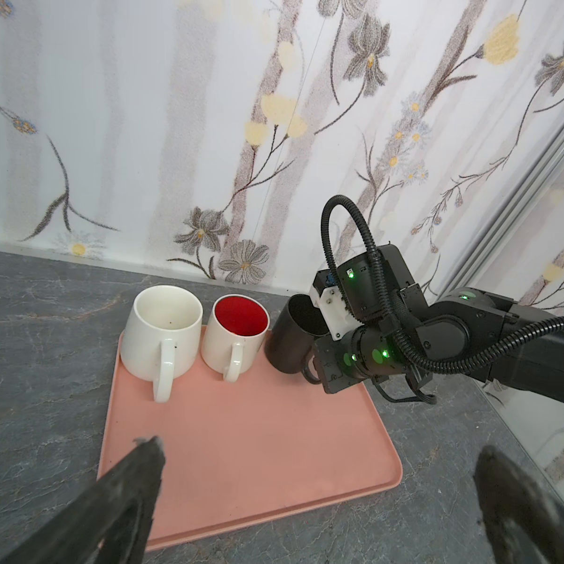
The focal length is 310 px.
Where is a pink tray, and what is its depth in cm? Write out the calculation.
Location: (274, 449)
Endpoints: (99, 461), (367, 392)
Size in the image = sqrt((367 - 99)^2 + (461 - 392)^2) = 277 px
True size: about 38.3 cm
Distance from the camera = focal length * true size / size in the image = 310 * 38.3 / 277 = 42.9 cm
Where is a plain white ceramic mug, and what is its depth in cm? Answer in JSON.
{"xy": [161, 339], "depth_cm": 36.7}
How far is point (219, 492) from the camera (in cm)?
34.4
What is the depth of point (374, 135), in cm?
60.7
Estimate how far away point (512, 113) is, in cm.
67.1
